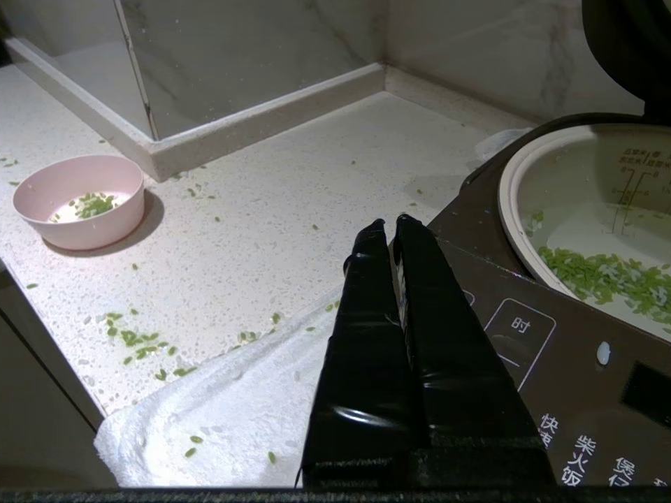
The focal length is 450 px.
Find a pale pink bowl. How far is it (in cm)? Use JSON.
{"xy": [91, 173], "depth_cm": 49.0}
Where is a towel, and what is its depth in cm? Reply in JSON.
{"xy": [231, 413], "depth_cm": 32.3}
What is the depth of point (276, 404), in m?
0.329
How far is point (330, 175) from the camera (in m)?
0.561
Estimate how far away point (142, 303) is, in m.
0.400
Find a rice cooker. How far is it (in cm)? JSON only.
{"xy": [622, 231], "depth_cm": 36.3}
